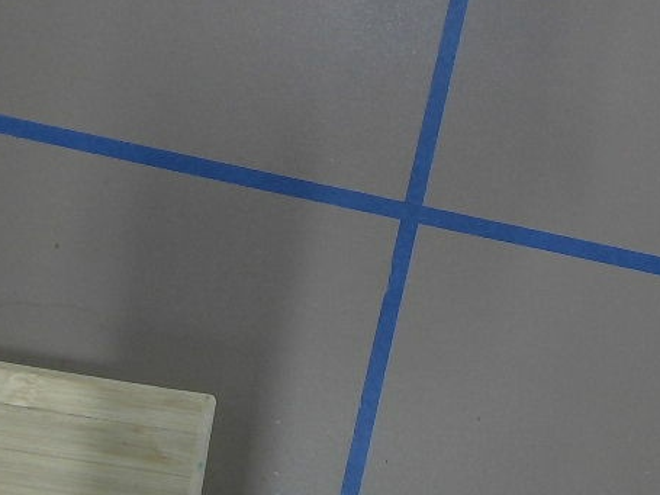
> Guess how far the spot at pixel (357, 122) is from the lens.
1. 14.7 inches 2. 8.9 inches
1.
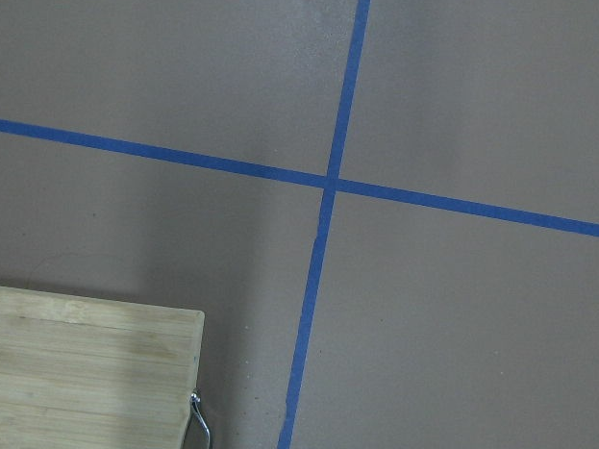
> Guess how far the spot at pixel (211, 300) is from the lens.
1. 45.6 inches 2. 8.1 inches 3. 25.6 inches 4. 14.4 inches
4.
